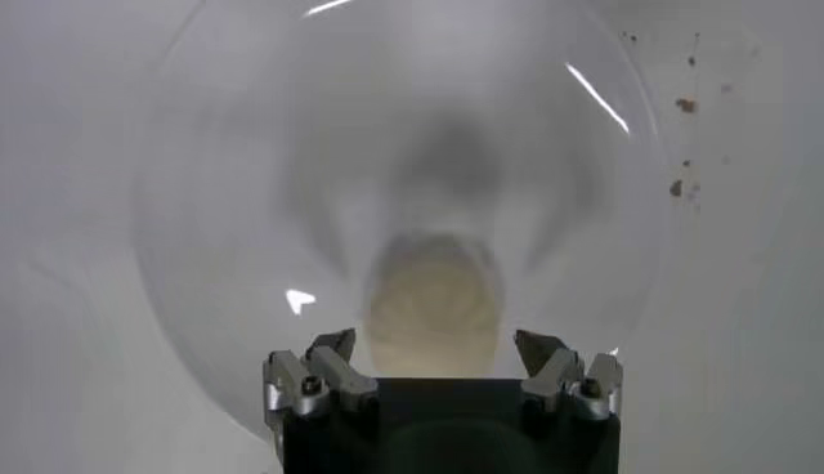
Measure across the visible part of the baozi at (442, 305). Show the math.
Actual span ~ 8.5 cm
Edge pixels: (370, 305), (501, 305)
Span in the image = 501 - 370 = 131 px
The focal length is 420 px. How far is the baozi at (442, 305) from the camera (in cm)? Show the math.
Depth = focal length * actual span / span in the image = 420 * 8.5 / 131 = 27.3 cm
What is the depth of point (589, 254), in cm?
27.9
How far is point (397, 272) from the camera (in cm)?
26.5
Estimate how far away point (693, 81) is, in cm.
28.4
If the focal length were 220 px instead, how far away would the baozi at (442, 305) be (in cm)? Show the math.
Depth = focal length * actual span / span in the image = 220 * 8.5 / 131 = 14.3 cm
